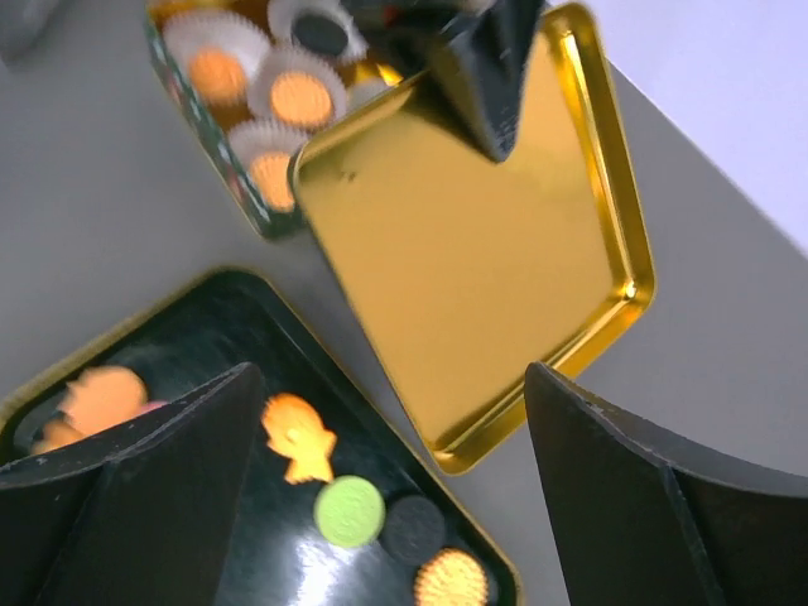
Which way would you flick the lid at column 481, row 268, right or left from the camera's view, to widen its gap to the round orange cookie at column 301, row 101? right
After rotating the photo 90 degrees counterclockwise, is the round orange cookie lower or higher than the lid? lower
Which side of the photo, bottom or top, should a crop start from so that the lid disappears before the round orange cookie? bottom
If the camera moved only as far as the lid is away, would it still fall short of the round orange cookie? yes
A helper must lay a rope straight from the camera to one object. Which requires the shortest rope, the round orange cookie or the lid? the lid
